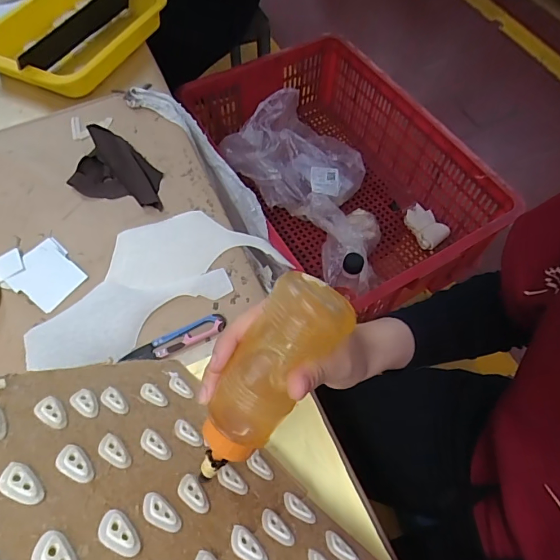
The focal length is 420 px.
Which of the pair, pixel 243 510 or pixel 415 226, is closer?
pixel 243 510

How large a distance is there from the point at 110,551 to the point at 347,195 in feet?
2.74

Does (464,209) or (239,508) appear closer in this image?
(239,508)

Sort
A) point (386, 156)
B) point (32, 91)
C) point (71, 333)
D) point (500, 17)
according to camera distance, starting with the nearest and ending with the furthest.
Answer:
point (71, 333)
point (32, 91)
point (386, 156)
point (500, 17)

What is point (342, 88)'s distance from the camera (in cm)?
102.5

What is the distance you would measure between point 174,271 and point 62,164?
20.1cm

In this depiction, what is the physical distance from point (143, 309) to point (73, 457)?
0.599ft

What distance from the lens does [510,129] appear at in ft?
5.13

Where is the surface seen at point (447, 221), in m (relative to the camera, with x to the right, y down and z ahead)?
(0.358, -0.126, 0.907)

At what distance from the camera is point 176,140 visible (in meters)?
0.51

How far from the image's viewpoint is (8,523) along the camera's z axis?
18.8 centimetres

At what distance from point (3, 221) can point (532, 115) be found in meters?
1.76

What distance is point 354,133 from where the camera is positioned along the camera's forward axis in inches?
40.71

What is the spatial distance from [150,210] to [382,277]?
53.1 cm

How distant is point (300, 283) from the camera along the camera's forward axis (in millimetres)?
235

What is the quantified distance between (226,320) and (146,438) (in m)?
0.15

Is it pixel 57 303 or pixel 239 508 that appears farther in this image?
pixel 57 303

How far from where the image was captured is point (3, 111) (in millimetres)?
578

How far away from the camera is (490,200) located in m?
0.78

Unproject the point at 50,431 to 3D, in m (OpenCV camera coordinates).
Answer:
(-0.133, 0.088, 0.245)

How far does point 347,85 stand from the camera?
1.01 meters

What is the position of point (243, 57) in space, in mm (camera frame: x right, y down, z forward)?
(-97, -588, 1118)

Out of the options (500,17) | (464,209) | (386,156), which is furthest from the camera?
(500,17)
